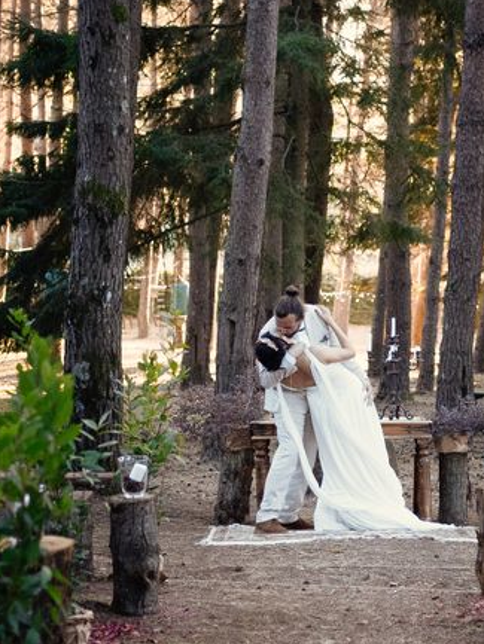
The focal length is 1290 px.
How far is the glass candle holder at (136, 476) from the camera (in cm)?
759.0
